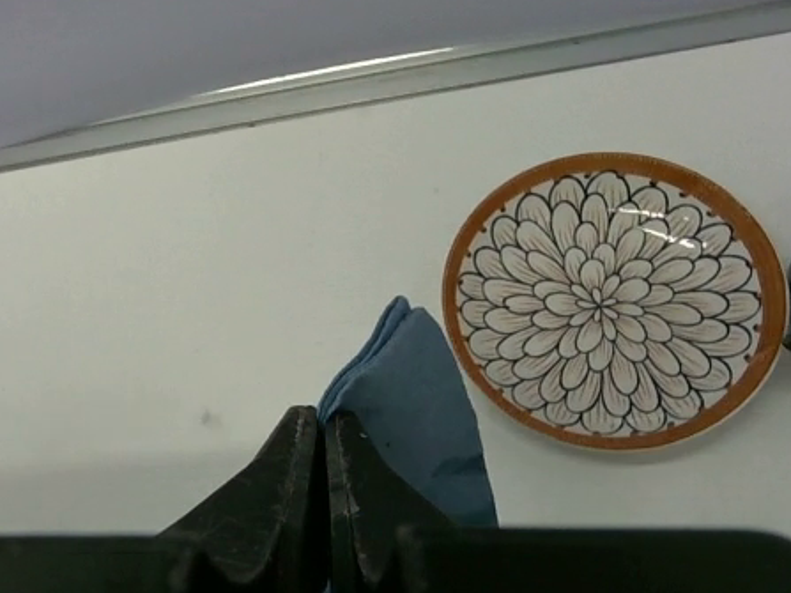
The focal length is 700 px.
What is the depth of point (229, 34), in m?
0.566
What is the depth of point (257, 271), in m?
0.543
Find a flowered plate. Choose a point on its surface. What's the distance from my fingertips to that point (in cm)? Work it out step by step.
Where the fingertips would meet: at (319, 422), depth ~ 14.9 cm
Flowered plate: at (614, 287), depth ~ 46.5 cm
Forward = object depth - fingertip depth = 46.5 - 14.9 = 31.6 cm
Right of the fingertips ~ 19.8 cm
Down from the fingertips ~ -4.6 cm
Total distance = sqrt(forward**2 + right**2 + down**2) = sqrt(31.6**2 + 19.8**2 + (-4.6)**2) = 37.6 cm
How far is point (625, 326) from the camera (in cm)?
45.5
